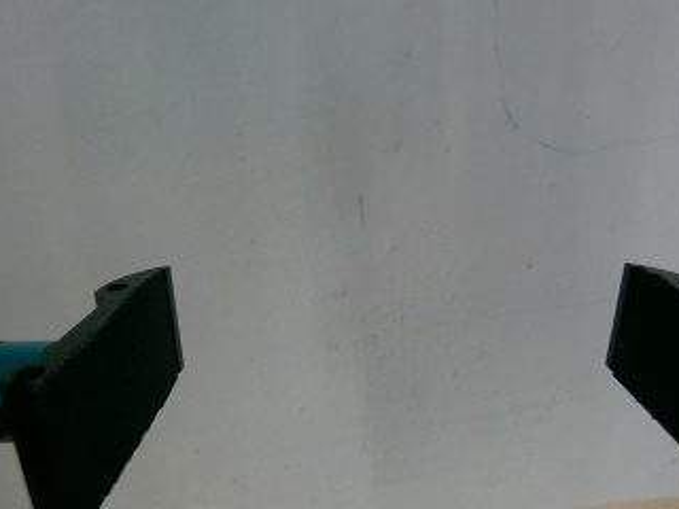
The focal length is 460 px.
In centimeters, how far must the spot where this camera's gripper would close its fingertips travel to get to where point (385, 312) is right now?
10.6

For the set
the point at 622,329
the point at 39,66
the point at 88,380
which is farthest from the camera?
the point at 39,66

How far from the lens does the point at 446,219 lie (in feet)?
0.669

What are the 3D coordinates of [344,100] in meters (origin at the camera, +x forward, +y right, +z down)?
(0.190, 0.002, -0.063)

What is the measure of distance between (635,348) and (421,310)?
4.95 inches

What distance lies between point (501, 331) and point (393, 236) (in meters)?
0.071

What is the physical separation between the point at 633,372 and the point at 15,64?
0.235 m

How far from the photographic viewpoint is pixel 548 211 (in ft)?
0.667

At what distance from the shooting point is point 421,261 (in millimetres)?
209

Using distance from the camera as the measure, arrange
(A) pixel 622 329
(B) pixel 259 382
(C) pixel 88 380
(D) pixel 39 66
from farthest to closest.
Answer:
1. (B) pixel 259 382
2. (D) pixel 39 66
3. (A) pixel 622 329
4. (C) pixel 88 380

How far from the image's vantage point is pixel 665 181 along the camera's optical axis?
200mm

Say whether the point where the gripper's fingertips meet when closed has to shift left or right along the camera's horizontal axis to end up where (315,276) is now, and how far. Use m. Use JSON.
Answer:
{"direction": "left", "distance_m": 0.021}

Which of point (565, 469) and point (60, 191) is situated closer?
point (60, 191)

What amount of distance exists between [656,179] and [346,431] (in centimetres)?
18.6

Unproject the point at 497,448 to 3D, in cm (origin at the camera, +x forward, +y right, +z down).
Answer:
(23.6, 8.2, 10.0)

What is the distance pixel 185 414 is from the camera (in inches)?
9.07

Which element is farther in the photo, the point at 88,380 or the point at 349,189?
the point at 349,189

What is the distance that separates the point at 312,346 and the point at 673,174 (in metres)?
0.179

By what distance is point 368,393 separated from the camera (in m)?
0.227

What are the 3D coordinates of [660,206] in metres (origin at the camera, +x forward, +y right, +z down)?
(0.203, 0.143, -0.021)

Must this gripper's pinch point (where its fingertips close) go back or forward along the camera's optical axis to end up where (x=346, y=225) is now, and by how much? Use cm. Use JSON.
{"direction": "forward", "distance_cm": 9.2}

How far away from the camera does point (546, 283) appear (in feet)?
0.697

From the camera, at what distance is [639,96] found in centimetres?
19.0

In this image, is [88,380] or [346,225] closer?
[88,380]

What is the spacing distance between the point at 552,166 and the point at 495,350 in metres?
0.089

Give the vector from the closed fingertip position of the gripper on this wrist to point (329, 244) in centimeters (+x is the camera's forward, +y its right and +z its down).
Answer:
(9.4, -1.4, -1.1)

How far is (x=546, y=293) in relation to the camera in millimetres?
214
